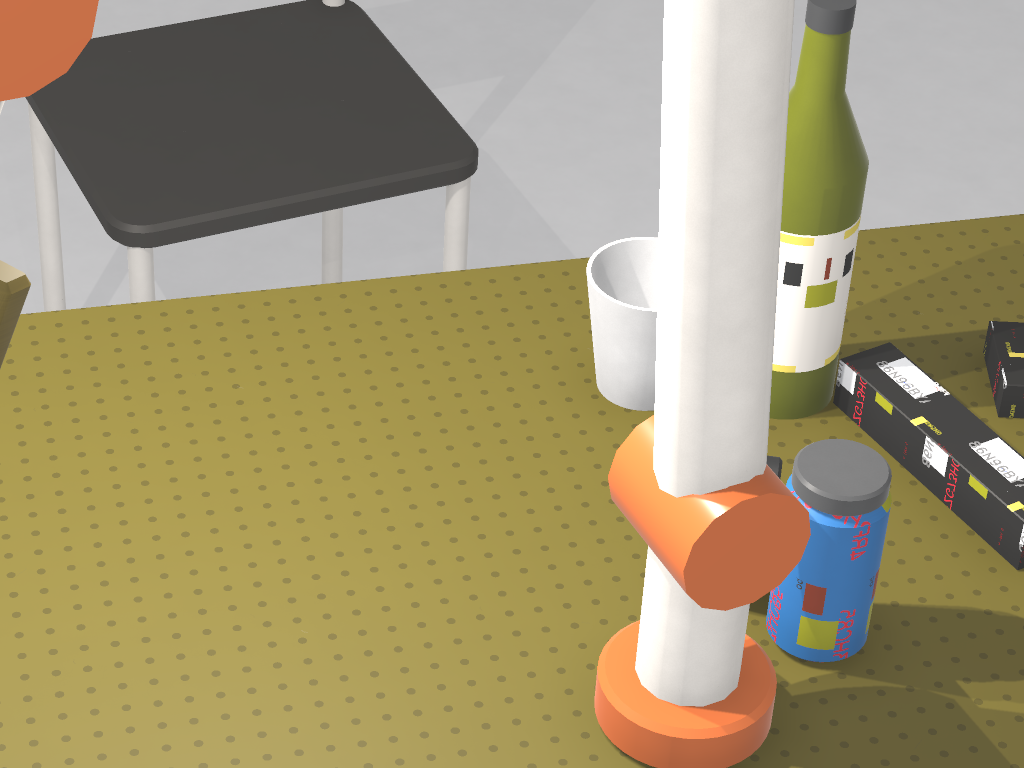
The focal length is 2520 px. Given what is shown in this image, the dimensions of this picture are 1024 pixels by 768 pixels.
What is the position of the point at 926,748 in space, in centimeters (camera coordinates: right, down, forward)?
(24.1, 21.2, 146.4)

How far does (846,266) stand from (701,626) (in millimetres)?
350

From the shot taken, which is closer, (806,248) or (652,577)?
(652,577)

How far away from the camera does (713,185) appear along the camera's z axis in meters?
1.212

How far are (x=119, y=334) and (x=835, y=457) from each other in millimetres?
547

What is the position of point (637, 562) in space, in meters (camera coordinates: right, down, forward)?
(0.079, 0.112, 1.583)

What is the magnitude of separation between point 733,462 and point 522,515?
0.312 m

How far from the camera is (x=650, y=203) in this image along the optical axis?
3.637 metres

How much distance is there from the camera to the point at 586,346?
176.4 cm

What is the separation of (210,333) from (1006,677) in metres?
0.600

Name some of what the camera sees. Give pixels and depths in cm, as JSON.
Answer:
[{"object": "bottle", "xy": [817, 216], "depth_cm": 160.9}]

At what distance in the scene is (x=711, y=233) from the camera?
123.0 centimetres

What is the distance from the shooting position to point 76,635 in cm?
150.5

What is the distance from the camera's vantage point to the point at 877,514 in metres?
1.454

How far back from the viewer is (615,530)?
5.272 feet

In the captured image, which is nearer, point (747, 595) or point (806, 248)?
point (747, 595)

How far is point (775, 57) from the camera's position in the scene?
117.6 centimetres
